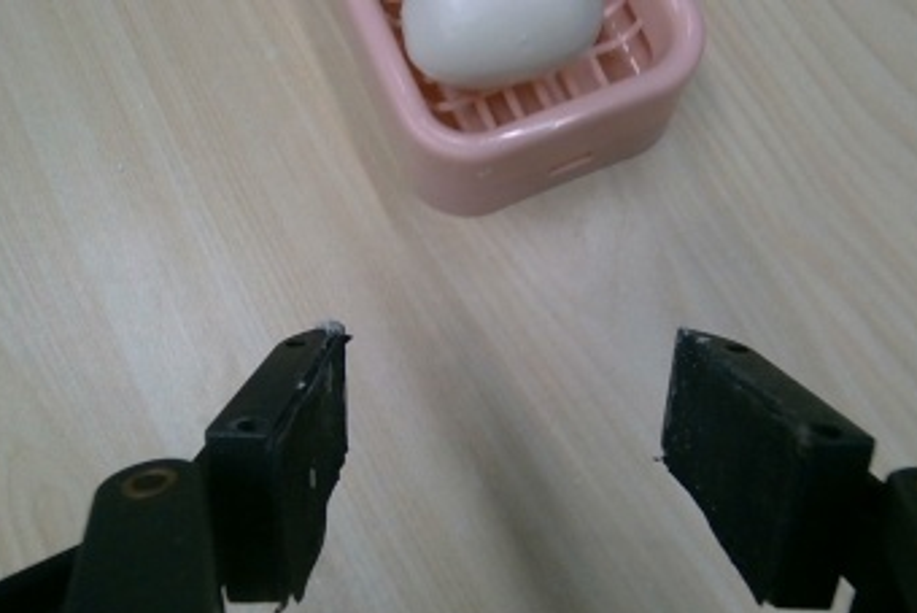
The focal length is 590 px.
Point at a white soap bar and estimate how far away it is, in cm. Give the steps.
Pixel: (484, 44)
Edge pixels: (405, 44), (592, 44)
Apparent span = 592 - 405 = 187 px
True span ≈ 4.7 cm
Distance = focal length × true span / apparent span = 590 × 4.7 / 187 = 14.8 cm
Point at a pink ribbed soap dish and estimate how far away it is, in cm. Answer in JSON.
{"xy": [500, 141], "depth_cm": 14.5}
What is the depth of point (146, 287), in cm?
17.4
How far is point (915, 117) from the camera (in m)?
0.180
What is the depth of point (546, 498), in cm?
16.0
